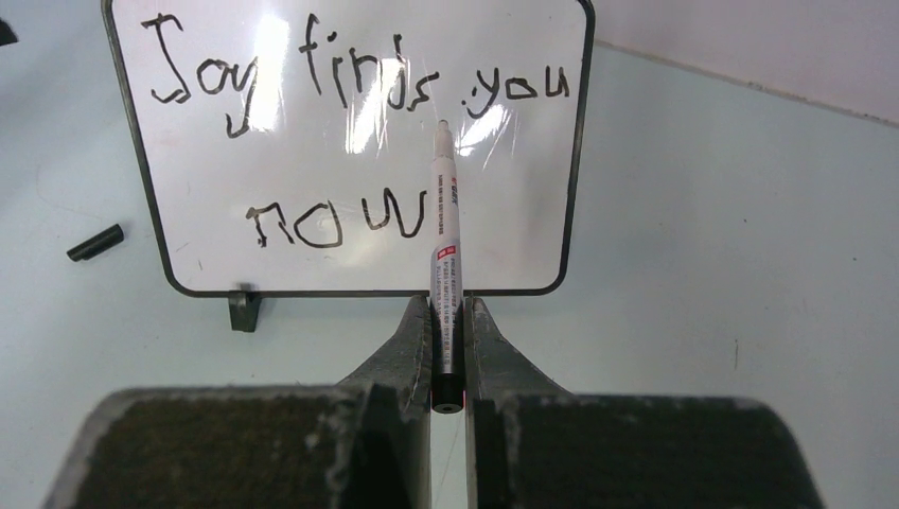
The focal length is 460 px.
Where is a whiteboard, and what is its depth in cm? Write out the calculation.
Position in the image: (292, 94)
Edges: (136, 147), (579, 147)
Size in the image = 579 - 136 = 443 px
Physical size ≈ 29.5 cm
Depth = focal length × physical size / size in the image = 460 × 29.5 / 443 = 30.6 cm
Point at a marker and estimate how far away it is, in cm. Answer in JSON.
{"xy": [451, 312], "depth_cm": 12.4}
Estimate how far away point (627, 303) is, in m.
0.38
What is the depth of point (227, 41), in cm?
28.4
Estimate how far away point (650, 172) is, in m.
0.44
